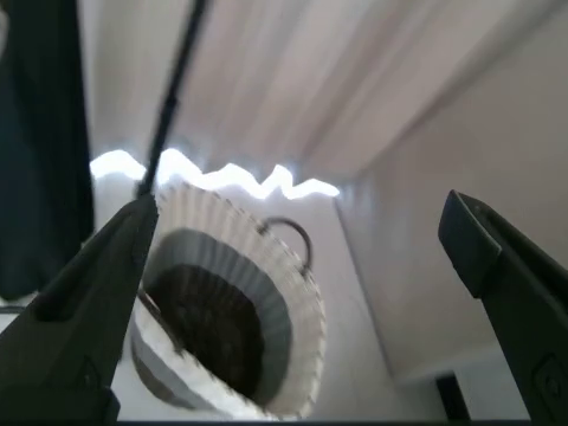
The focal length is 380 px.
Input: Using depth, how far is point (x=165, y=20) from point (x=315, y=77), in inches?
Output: 18.4 inches
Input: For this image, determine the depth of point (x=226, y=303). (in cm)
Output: 112.3 centimeters
